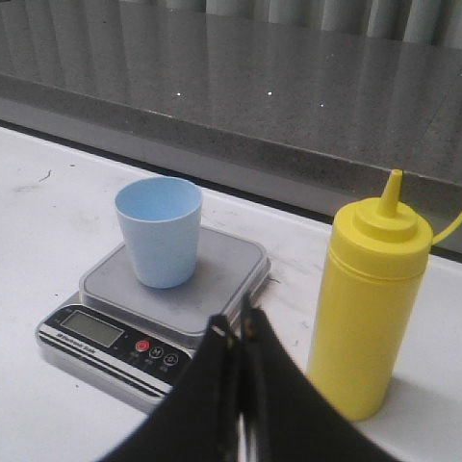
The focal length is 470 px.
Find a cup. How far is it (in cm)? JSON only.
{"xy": [159, 207], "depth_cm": 43.3}
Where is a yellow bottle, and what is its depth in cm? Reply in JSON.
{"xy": [381, 241], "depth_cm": 28.7}
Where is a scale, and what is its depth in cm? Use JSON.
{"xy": [124, 336], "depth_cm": 40.4}
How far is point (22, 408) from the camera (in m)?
0.369
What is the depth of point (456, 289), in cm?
49.8
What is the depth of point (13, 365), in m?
0.403
